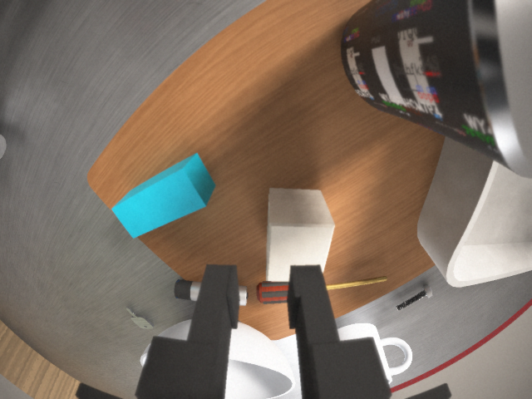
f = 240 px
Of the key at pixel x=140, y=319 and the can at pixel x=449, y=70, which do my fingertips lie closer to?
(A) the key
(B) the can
(B)
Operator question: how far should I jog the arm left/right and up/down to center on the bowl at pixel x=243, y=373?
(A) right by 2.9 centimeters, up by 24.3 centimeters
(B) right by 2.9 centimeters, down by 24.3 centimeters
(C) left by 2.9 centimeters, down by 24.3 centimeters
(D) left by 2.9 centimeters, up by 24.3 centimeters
(C)
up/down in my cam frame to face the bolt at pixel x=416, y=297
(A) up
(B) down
(B)
